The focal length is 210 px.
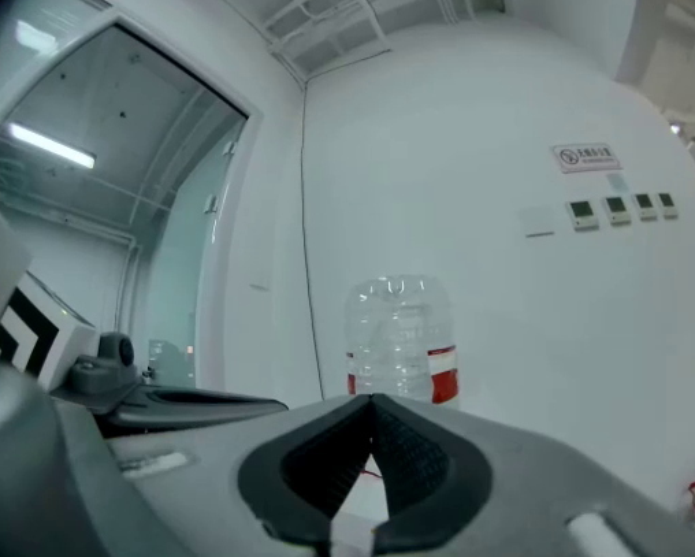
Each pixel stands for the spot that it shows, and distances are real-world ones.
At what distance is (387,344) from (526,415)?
473 mm

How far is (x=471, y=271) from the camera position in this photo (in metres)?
0.55

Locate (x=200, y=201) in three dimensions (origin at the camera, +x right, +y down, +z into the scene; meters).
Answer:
(-0.765, -0.399, 0.944)

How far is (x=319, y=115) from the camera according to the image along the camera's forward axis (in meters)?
1.15

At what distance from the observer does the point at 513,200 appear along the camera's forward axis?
0.52m

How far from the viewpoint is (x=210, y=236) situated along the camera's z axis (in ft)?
2.54

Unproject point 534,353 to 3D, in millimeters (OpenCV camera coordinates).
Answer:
(504, 202, 408)

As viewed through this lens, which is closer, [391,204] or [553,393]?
[553,393]

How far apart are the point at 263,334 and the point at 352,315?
0.54 metres

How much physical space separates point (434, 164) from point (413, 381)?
737mm

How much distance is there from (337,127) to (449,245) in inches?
36.54

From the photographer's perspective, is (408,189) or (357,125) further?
(357,125)

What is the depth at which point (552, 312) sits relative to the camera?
0.41 metres

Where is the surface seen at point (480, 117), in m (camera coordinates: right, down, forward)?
(0.522, -0.676, 0.625)

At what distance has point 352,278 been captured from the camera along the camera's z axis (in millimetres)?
744

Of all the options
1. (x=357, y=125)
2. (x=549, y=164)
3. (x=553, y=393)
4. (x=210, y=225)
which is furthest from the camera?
(x=357, y=125)

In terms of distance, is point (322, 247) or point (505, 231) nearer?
point (505, 231)

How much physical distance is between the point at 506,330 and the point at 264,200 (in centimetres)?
114.5

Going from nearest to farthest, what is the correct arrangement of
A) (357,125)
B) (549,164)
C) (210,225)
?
(549,164) → (210,225) → (357,125)

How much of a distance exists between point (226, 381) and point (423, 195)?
0.98 m

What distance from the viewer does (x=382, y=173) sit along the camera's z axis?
2.593 ft

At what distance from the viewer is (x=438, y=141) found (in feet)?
2.28

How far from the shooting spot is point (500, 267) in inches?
19.99
